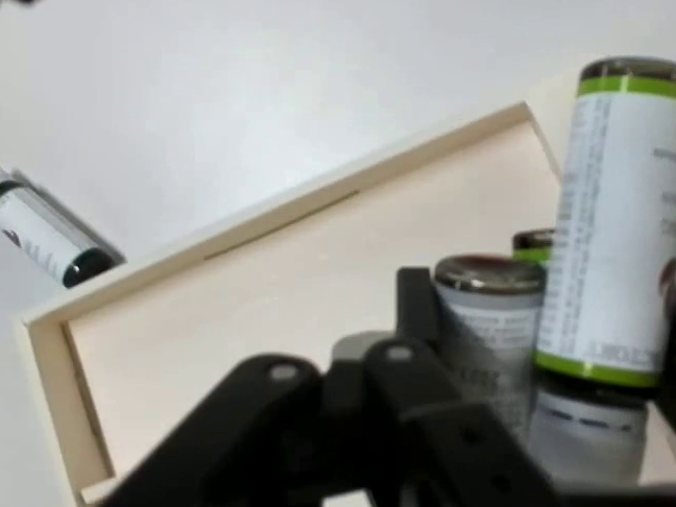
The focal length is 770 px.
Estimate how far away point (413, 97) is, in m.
0.35
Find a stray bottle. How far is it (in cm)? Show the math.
Pixel: (35, 226)
Opposite edges: (20, 247), (52, 207)
Size in pixels = √((52 − 20)² + (247 − 207)²) = 51 px
Actual size ≈ 2.4 cm
Distance from the camera = focal length × actual size / size in pixels = 770 × 2.4 / 51 = 36.2 cm
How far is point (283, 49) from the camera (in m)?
0.36
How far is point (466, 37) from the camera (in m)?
0.35
